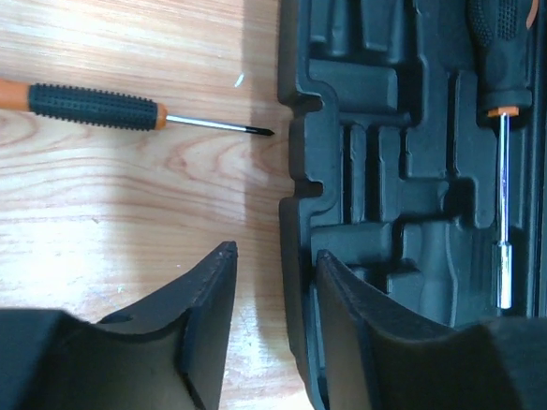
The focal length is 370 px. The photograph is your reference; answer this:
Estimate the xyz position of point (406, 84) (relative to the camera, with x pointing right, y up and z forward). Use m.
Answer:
(0.063, 0.056, 0.171)

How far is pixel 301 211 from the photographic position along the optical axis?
142mm

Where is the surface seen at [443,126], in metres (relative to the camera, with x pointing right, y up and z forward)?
(0.082, 0.038, 0.175)

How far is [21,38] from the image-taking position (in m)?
0.134

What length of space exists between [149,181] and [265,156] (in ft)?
0.173

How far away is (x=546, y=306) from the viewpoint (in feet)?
0.650

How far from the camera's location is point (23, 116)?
0.446 feet

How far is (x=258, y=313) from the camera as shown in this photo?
0.174 m

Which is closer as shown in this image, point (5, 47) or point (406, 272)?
point (5, 47)

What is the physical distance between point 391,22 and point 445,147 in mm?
63

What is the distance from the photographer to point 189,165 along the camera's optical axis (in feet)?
0.520

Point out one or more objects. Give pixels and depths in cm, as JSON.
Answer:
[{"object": "bare wooden tabletop", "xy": [111, 224], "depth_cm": 14.9}, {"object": "black tool case", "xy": [392, 177], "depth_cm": 16.5}]

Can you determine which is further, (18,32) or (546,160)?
(546,160)

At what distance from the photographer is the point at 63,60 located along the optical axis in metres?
0.139

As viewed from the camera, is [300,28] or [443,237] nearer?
[300,28]

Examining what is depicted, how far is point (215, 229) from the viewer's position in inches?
6.47

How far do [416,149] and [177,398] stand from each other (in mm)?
146

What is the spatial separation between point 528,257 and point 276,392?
0.499ft
